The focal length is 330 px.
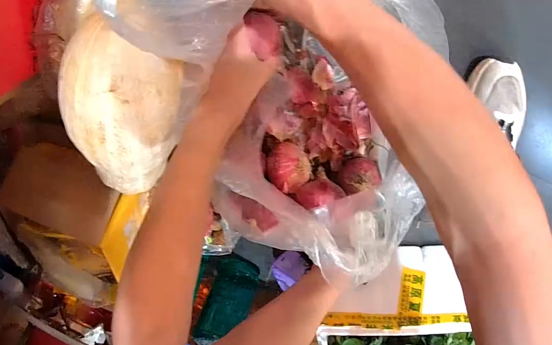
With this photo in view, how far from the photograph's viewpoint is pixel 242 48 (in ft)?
1.137

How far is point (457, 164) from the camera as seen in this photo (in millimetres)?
142

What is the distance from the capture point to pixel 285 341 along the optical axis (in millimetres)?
416

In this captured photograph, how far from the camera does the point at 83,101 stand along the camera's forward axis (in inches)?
10.70

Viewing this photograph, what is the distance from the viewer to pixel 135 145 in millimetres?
328

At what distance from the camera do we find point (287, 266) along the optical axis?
0.781 metres

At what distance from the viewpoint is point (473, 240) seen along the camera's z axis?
140 millimetres

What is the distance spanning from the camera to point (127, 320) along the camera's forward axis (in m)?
0.204

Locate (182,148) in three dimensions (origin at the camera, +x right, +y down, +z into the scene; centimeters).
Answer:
(-9.2, -2.5, 31.1)

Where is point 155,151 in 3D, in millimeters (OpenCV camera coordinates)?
(-141, -26, 362)

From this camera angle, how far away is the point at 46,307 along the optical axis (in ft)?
2.828
